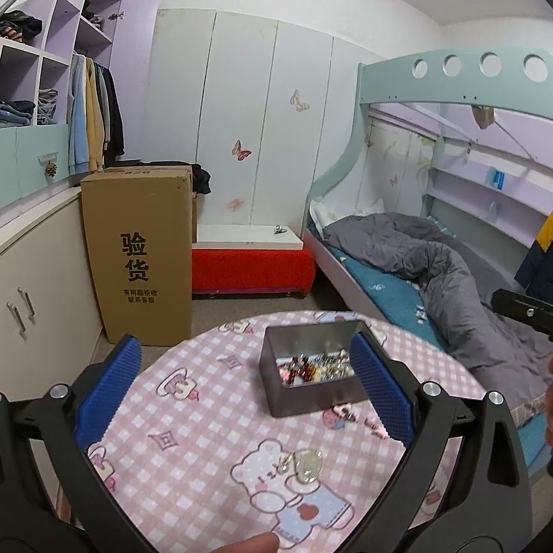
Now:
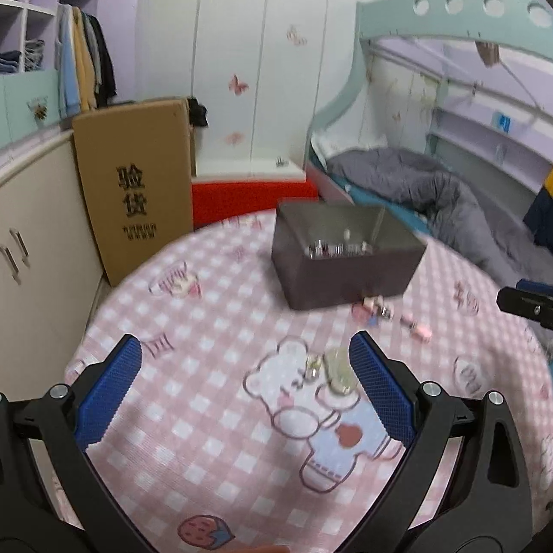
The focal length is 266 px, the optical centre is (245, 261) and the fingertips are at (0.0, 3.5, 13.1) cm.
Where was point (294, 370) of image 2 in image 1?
[270, 464]
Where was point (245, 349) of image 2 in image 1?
[233, 448]
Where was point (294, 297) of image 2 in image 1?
[275, 407]
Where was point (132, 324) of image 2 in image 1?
[143, 421]
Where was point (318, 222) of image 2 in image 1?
[302, 336]
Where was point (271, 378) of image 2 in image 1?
[252, 470]
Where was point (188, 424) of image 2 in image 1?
[188, 499]
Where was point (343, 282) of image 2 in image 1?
[318, 391]
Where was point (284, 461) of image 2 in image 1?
[257, 527]
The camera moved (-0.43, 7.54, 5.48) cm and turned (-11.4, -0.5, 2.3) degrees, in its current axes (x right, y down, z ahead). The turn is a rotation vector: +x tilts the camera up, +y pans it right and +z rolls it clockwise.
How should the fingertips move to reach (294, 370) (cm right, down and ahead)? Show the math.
In image 1: (270, 464)
Lens distortion: too large to triangulate
Depth by eye ~ 19.5 cm
Right of the camera ~ 3.9 cm
Down from the camera ~ 8.6 cm
Offset = (right, down, depth) - fingertips = (3.9, 8.6, 19.5) - (0.0, 3.5, 13.1) = (3.9, 5.1, 6.4) cm
Between the fingers? no
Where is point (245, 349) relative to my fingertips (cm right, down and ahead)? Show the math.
In image 1: (233, 448)
Lens distortion: too large to triangulate
Depth by eye ~ 20.9 cm
Right of the camera ~ 0.0 cm
Down from the camera ~ 7.2 cm
Offset = (right, down, depth) - fingertips = (0.0, 7.2, 20.9) - (0.0, 3.5, 13.1) = (0.0, 3.7, 7.8) cm
Between the fingers? no
